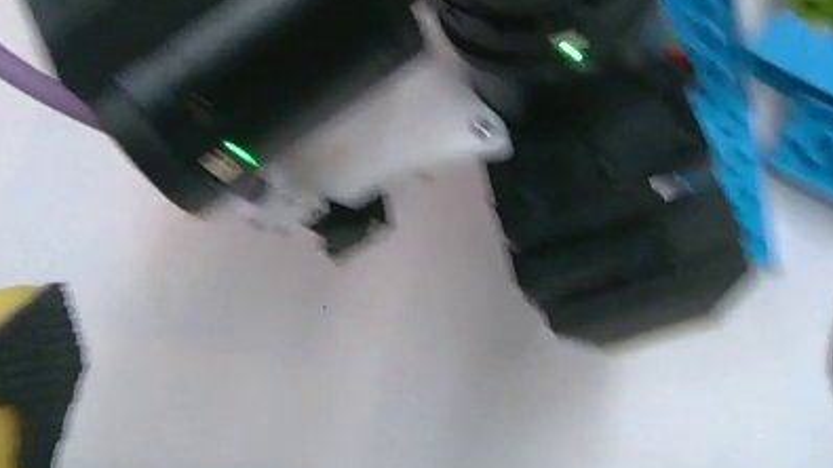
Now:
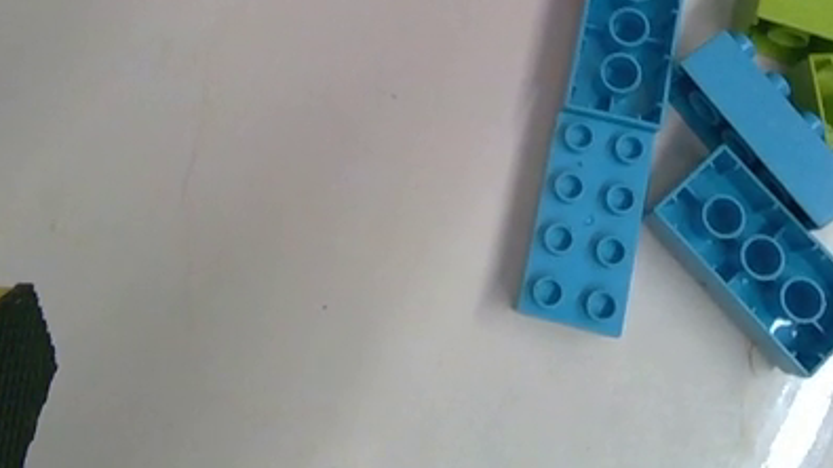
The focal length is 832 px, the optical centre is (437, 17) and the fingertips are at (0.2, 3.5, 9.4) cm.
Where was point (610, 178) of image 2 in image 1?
[726, 148]
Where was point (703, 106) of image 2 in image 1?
[781, 75]
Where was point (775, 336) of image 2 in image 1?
out of view
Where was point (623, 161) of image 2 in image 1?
[731, 133]
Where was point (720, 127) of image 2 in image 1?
[797, 86]
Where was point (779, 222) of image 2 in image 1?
out of view
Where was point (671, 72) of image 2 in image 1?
[750, 60]
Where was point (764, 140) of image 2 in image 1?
[828, 79]
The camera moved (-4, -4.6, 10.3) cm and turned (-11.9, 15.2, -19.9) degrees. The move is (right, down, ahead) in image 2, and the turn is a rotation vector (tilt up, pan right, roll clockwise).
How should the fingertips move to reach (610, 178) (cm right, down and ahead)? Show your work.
Match in image 1: (726, 148)
Lens distortion: small
Without the rotation = (726, 148) rotated by (11.9, -15.2, 19.9) degrees = (467, 22)
Parallax in y = 22 - 178 = -156 px
Pixels from centre = 22 - 17 = 5 px
Depth = (focal length × move down - pixels from centre × move ahead) / parallax = (832 × (-4.6) - 5 × 10.3) / (-156) = (-3827.2 - 51.5) / (-156) = -3878.7 / (-156) = 24.9 cm
Right of the camera = (x - centre x) × depth / focal length = (610 - 437) × 24.9 / 832 = 5.2 cm
Down from the camera = (y - centre y) × depth / focal length = (178 - 17) × 24.9 / 832 = 4.8 cm
Offset = (right, down, depth) - fingertips = (5.2, 4.8, 24.9) - (0.2, 3.5, 9.4) = (5.0, 1.3, 15.5) cm
If I closed now, would that point be between the fingertips? no
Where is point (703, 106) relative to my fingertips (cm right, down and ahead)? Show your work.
Match in image 1: (781, 75)
Lens distortion: small
Without the rotation = (781, 75) rotated by (11.9, -15.2, 19.9) degrees = (538, -25)
Parallax in x = 538 - 703 = -165 px
Pixels from centre = 538 - 437 = 101 px
Depth = (focal length × move right - pixels from centre × move ahead) / parallax = (832 × (-4) - 101 × 10.3) / (-165) = (-3328 - 1040.3) / (-165) = -4368.3 / (-165) = 26.5 cm
Right of the camera = (x - centre x) × depth / focal length = (703 - 437) × 26.5 / 832 = 8.5 cm
Down from the camera = (y - centre y) × depth / focal length = (106 - 17) × 26.5 / 832 = 2.8 cm
Offset = (right, down, depth) - fingertips = (8.5, 2.8, 26.5) - (0.2, 3.5, 9.4) = (8.3, -0.7, 17.1) cm
If I closed now, would that point be between the fingertips? no
